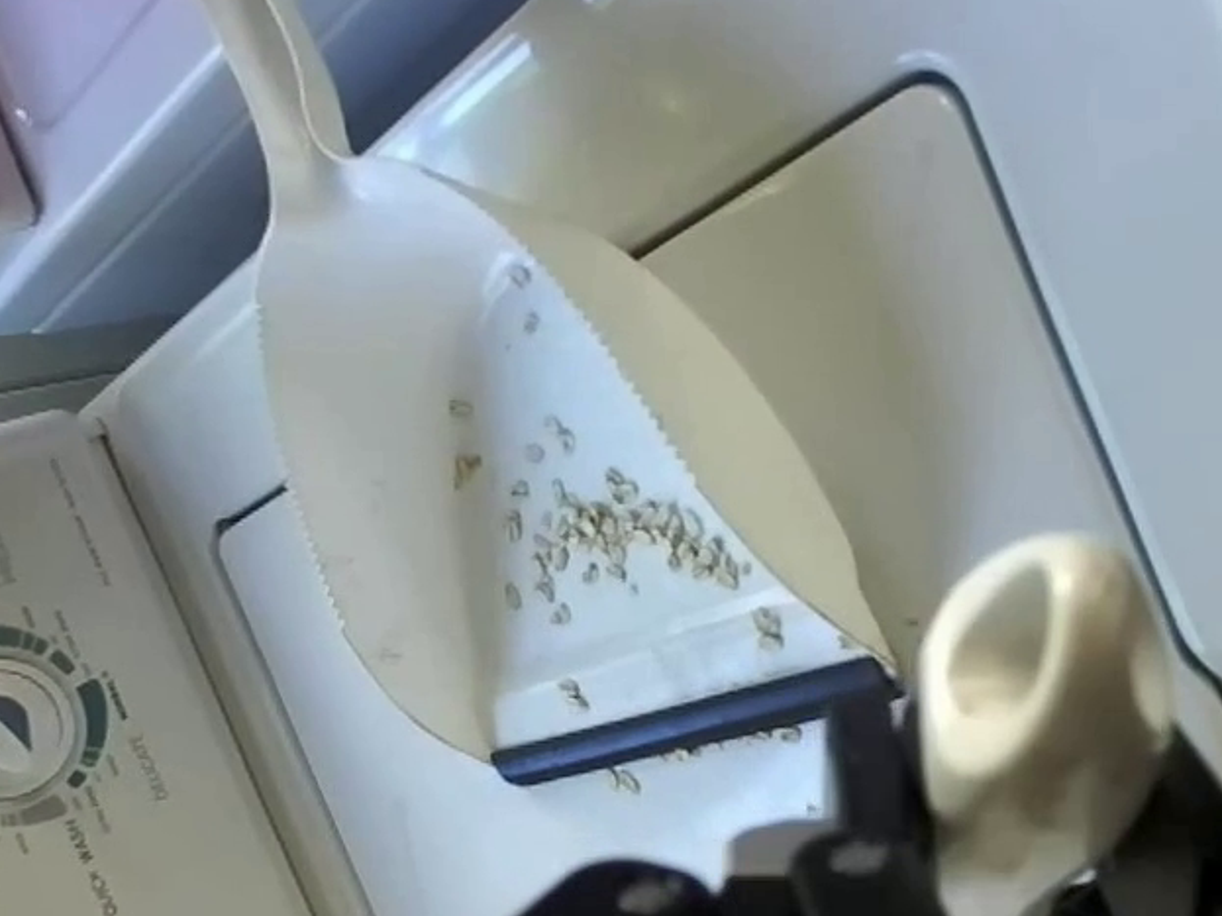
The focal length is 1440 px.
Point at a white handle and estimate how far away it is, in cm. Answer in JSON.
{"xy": [1048, 669], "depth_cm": 14.7}
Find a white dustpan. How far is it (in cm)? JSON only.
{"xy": [499, 375], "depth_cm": 51.8}
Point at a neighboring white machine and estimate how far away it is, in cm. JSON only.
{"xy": [1179, 252], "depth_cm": 35.4}
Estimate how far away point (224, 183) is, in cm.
68.8
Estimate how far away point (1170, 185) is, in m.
0.35
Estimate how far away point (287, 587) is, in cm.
65.4
